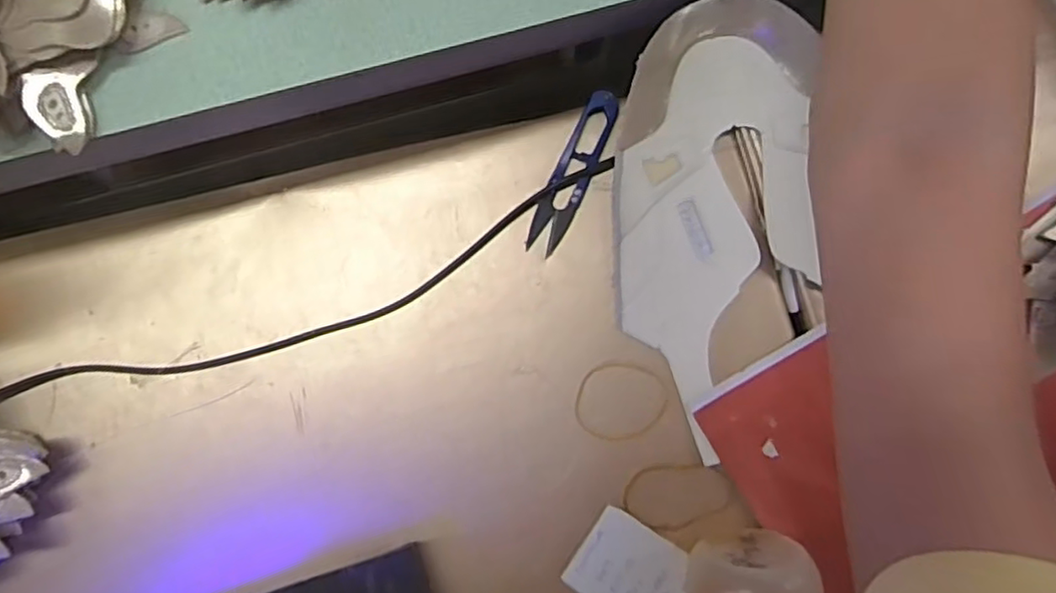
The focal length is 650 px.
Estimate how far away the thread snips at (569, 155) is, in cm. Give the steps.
Edges: (605, 90), (529, 248)
Real size ~ 10.4 cm
Apparent size = sqrt((605 - 529)**2 + (248 - 90)**2) = 175 px
Distance from the camera = focal length * real size / apparent size = 650 * 10.4 / 175 = 38.6 cm
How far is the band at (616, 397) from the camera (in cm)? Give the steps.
Edges: (574, 401), (667, 401)
Real size ~ 5.4 cm
Apparent size = 667 - 574 = 93 px
Distance from the camera = focal length * real size / apparent size = 650 * 5.4 / 93 = 37.7 cm
